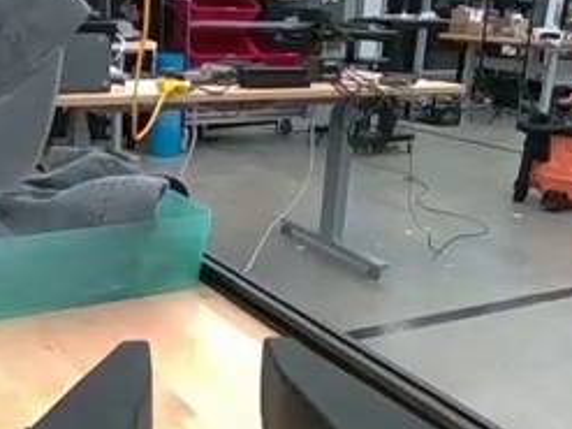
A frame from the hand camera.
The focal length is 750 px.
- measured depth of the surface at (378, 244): 357cm
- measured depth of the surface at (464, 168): 520cm
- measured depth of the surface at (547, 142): 445cm
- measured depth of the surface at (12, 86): 54cm
